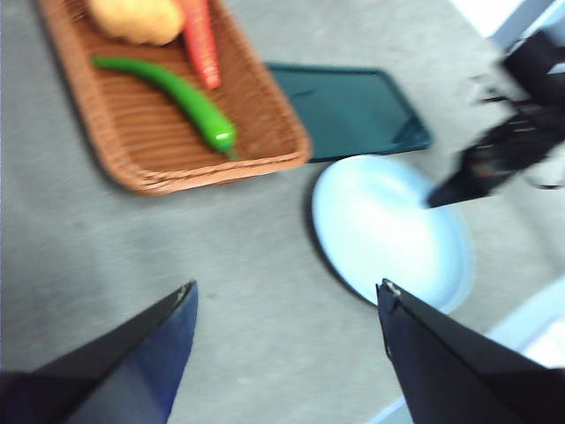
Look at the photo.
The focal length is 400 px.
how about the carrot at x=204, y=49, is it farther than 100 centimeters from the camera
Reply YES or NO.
NO
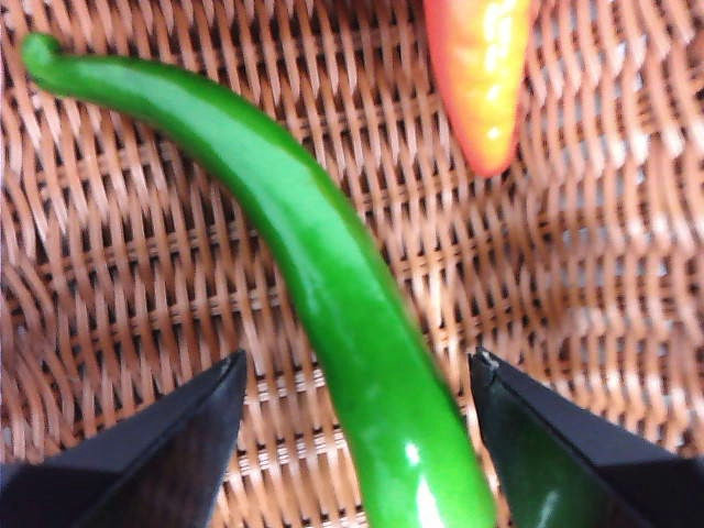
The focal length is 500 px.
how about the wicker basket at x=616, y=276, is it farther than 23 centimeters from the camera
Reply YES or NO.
NO
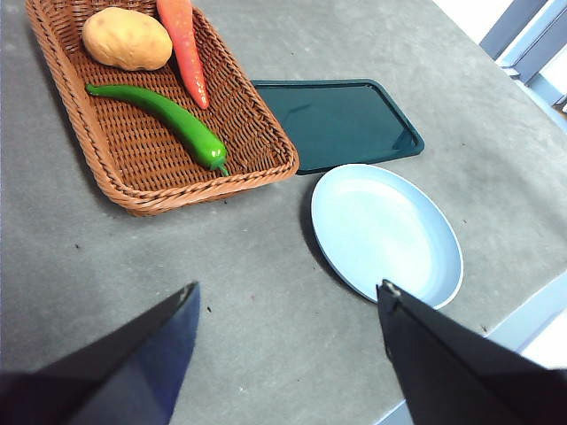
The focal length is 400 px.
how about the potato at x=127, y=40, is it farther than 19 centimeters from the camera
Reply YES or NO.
YES
